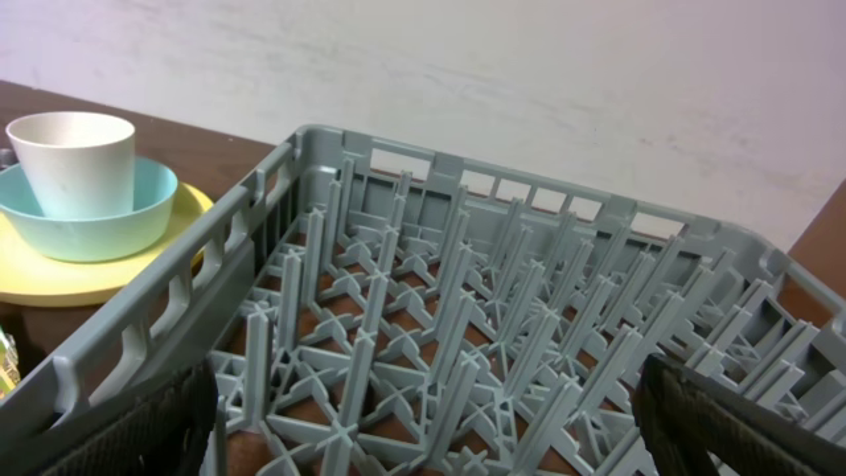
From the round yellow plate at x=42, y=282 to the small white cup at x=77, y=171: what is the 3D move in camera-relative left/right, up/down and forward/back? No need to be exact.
Right 2 centimeters, up 8 centimeters, forward 1 centimeter.

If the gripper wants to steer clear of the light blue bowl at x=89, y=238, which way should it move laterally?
Right.

